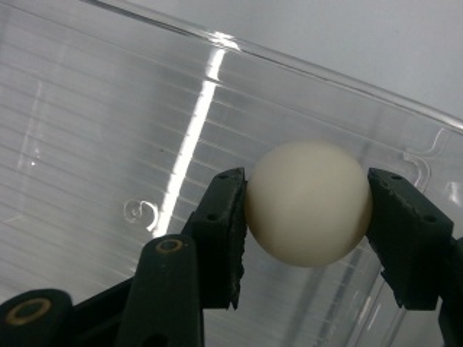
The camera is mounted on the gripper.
Question: How wide is the white ball from the gripper's point of view? Tell me briefly.
Answer: Roughly 3.3 centimetres.

